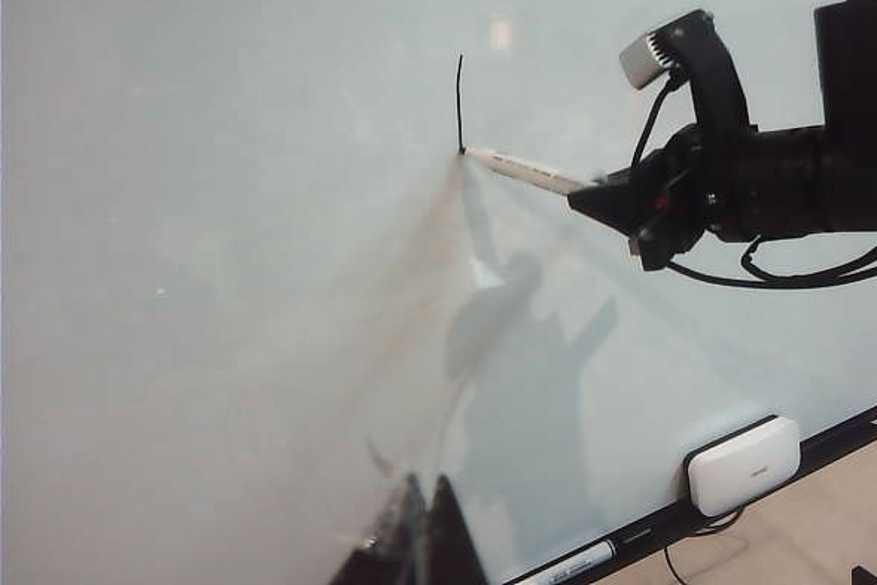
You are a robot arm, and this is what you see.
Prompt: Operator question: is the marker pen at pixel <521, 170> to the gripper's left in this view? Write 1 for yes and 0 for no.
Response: 0

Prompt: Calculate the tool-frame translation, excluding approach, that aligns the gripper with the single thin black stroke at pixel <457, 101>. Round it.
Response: 2 cm left, 8 cm down.

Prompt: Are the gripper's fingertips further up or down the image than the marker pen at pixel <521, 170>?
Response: Down.

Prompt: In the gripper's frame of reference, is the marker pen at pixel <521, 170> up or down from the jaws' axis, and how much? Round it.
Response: 12 cm down.

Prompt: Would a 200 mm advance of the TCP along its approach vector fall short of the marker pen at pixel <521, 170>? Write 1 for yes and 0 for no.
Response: 1

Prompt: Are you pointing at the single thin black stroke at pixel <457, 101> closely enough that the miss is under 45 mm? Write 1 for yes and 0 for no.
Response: 0

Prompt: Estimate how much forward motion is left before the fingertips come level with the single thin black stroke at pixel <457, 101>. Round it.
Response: 41 cm.

